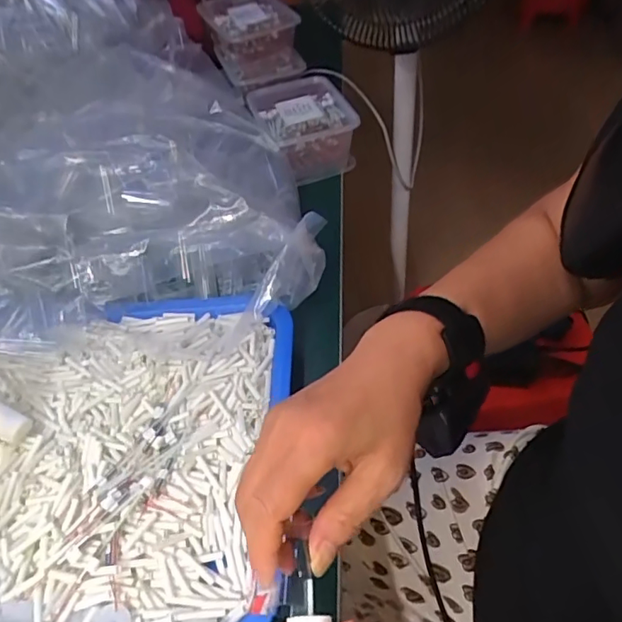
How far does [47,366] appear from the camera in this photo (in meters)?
0.456

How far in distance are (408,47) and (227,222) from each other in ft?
1.403

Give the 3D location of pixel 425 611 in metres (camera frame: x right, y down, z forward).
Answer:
(0.109, 0.286, 0.507)

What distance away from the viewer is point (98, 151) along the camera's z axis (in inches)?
19.63

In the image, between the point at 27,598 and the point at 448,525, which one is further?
the point at 448,525

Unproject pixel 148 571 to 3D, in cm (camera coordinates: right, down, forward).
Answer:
(-10.6, 17.0, 34.9)

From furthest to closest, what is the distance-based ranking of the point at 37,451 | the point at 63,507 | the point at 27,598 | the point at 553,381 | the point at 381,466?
the point at 553,381, the point at 37,451, the point at 63,507, the point at 27,598, the point at 381,466

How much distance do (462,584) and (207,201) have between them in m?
0.422

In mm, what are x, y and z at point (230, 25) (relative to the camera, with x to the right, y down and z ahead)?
(-106, -375, 692)

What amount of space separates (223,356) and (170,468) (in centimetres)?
10.0

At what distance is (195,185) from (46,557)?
1.047ft

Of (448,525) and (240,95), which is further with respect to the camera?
(240,95)

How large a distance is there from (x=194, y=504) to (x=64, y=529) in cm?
8.5

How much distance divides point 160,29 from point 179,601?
2.021ft

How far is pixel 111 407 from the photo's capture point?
1.413 feet

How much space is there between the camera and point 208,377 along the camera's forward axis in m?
0.433

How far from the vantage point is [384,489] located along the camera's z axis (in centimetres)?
27.4

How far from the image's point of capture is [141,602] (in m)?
0.334

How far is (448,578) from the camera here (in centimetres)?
49.1

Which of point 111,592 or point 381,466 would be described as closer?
point 381,466

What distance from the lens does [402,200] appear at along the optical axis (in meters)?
1.091

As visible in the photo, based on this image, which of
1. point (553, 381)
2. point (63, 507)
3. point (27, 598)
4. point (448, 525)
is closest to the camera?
point (27, 598)

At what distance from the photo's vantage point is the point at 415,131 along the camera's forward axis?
3.288ft
